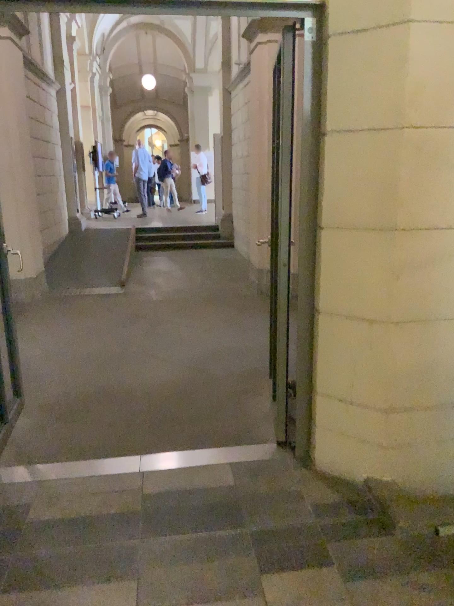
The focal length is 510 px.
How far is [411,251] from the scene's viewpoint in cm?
214

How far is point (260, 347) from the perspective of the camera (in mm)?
4422

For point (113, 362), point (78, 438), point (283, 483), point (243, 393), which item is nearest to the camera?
point (283, 483)

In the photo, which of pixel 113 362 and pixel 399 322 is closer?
pixel 399 322

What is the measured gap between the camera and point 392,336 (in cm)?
222

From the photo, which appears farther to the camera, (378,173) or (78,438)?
(78,438)

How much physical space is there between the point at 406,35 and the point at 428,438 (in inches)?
68.4

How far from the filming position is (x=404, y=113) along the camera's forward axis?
2.01m

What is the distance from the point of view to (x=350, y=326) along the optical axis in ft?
7.59

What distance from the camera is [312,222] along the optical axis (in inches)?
94.8

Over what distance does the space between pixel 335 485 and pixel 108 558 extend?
1.09m

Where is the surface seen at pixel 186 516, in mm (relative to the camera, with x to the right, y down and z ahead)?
(-174, 971, 2234)

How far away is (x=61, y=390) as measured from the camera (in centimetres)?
354

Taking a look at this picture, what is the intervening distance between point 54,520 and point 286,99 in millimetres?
2457

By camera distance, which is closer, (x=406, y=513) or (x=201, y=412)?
(x=406, y=513)

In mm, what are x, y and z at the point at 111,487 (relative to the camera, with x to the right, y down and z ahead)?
(-556, 925, 2443)

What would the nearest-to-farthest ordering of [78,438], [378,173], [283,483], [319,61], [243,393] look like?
[378,173] < [319,61] < [283,483] < [78,438] < [243,393]

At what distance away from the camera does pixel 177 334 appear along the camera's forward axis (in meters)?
4.77

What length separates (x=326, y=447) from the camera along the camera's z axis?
8.36 ft

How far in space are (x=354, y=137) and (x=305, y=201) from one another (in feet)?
1.33

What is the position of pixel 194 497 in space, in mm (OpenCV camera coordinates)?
(-151, 939, 2365)

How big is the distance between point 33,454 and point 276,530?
1405mm

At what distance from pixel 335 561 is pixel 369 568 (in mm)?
124
